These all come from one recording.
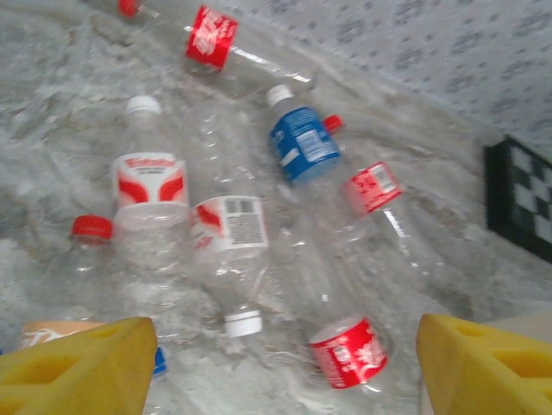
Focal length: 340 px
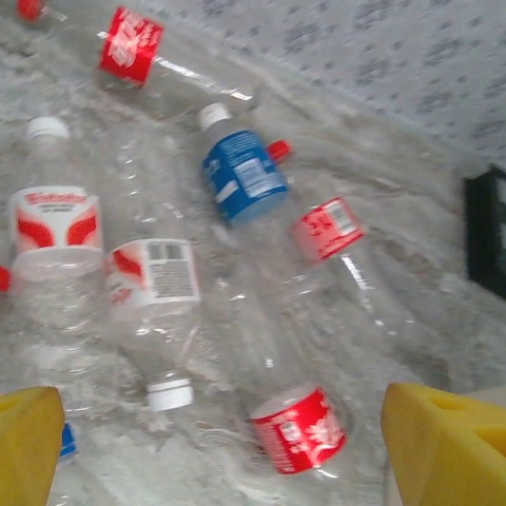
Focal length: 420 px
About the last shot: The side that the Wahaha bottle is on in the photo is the left.
